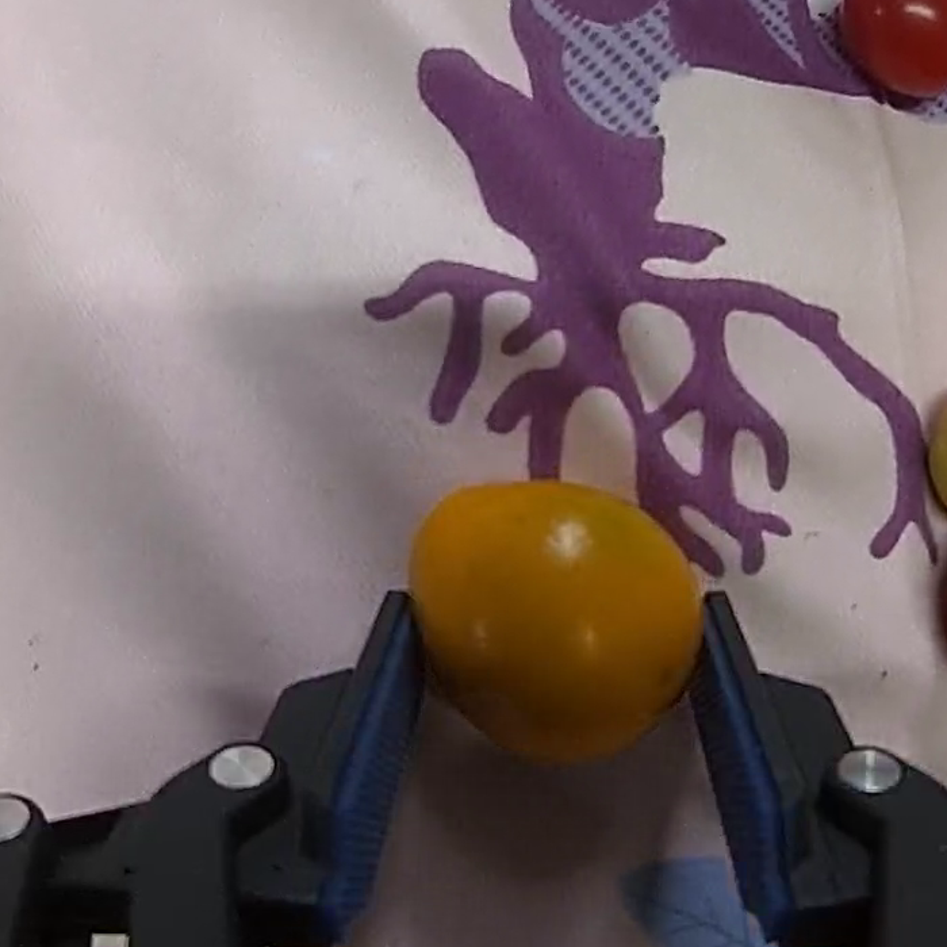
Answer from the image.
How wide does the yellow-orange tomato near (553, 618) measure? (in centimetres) 3.7 centimetres
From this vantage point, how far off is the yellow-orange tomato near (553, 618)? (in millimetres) 96 millimetres
